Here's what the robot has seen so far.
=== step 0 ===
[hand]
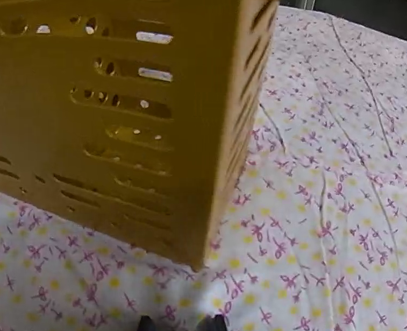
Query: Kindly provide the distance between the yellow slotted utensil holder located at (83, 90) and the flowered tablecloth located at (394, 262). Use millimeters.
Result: 151 millimeters
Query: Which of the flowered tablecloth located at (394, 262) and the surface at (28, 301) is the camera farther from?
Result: The flowered tablecloth located at (394, 262)
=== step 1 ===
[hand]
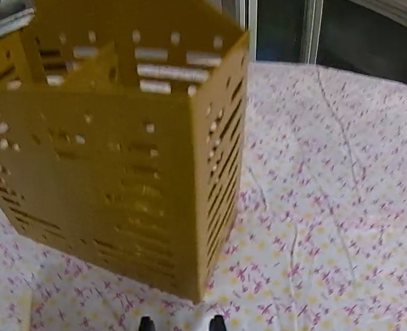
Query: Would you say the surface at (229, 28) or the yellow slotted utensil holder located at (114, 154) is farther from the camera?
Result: The surface at (229, 28)
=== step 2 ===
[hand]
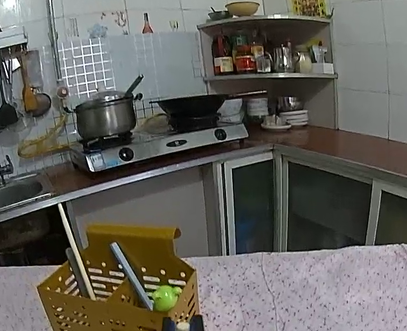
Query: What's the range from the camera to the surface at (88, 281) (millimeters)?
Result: 348 millimeters
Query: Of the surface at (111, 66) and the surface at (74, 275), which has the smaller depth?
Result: The surface at (74, 275)
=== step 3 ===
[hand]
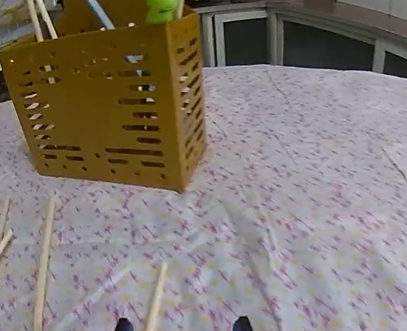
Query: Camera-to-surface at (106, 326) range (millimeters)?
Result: 165 millimeters
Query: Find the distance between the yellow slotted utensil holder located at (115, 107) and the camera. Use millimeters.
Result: 236 millimeters
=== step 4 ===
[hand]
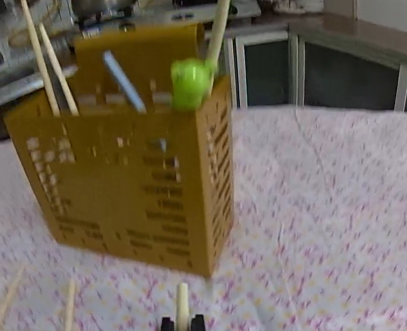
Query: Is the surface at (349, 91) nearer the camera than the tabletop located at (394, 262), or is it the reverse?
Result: The tabletop located at (394, 262)
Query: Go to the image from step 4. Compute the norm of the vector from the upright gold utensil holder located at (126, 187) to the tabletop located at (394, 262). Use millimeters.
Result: 216 millimeters
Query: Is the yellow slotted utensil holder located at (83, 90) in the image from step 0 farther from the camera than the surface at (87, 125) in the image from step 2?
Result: No
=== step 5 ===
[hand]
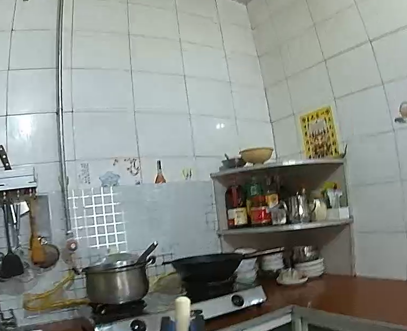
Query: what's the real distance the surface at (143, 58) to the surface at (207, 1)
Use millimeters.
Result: 779 millimeters
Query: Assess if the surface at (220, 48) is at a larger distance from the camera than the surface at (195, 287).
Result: Yes
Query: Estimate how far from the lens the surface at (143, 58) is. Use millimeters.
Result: 1825 millimeters
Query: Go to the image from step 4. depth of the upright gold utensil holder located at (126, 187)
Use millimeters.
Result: 215 millimeters
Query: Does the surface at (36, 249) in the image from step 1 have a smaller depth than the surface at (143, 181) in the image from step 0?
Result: No
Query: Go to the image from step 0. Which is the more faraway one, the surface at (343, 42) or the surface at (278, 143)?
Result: The surface at (343, 42)
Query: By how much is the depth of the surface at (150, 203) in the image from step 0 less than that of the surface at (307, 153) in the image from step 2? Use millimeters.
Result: 1207 millimeters
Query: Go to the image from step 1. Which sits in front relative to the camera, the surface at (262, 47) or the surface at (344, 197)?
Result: The surface at (344, 197)
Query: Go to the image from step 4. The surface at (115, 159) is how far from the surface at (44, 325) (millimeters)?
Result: 134 millimeters
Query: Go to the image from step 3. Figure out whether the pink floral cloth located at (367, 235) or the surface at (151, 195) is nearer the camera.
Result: The pink floral cloth located at (367, 235)
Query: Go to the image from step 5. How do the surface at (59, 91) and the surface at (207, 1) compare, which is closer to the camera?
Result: The surface at (59, 91)
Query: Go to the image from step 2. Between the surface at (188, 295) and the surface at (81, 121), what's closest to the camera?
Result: The surface at (188, 295)
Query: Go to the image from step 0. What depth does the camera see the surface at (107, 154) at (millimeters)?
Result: 102 millimeters
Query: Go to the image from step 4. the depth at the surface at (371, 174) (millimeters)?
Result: 330 millimeters
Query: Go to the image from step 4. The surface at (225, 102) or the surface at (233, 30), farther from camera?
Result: The surface at (233, 30)
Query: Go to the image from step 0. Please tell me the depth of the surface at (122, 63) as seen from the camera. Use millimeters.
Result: 80 millimeters
